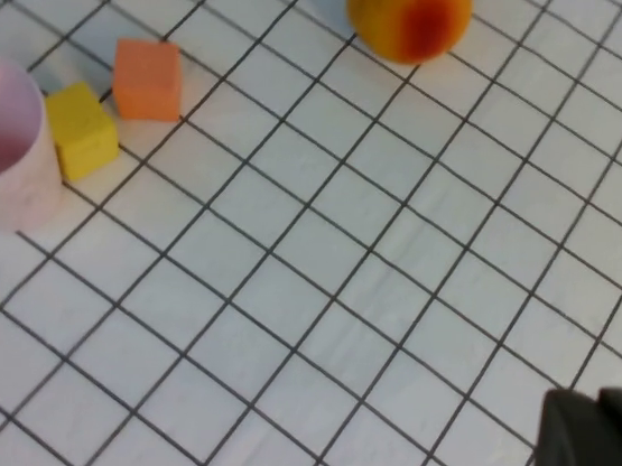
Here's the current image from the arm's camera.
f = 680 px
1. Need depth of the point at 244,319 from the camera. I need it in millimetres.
403 mm.
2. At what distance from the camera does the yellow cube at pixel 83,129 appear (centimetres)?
39.9 cm.
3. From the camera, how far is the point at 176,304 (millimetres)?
402 mm.
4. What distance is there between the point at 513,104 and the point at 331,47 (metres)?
0.135 m.
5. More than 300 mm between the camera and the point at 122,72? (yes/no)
Yes.
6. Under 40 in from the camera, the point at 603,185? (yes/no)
Yes.
